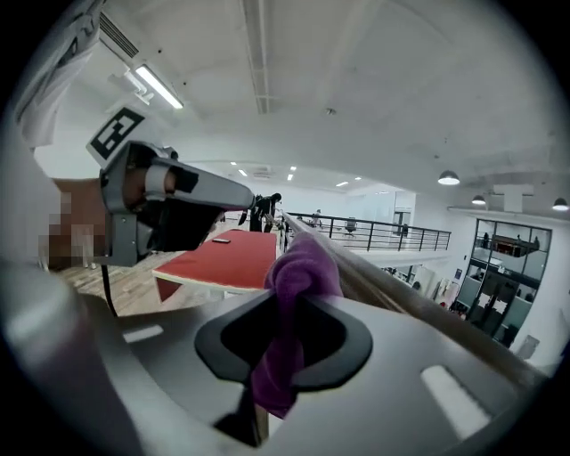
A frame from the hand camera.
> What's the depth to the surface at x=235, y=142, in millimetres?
2703
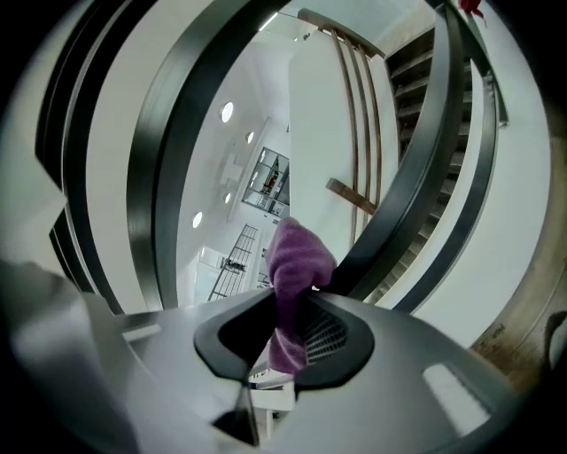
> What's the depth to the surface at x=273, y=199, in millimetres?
7860
